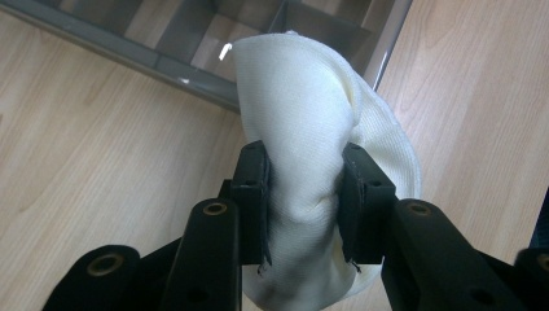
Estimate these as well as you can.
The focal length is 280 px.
what depth is the white cloth at x=317, y=148 at
Answer in a sentence.
Answer:
It's about 0.088 m away.
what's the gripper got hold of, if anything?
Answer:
a white piece of fabric
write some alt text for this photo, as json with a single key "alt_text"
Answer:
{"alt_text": "black gripper holding a folded white cloth over a wood-grain surface, next to a grey divided tray"}
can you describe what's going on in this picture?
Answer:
a black two-fingered gripper is pinching a bunched-up white cloth above a light wood-grain surface. behind it, at the top of the view, there's part of a grey plastic tray split into compartments.
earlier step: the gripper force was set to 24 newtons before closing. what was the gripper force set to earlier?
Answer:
it was set to 24 newtons.
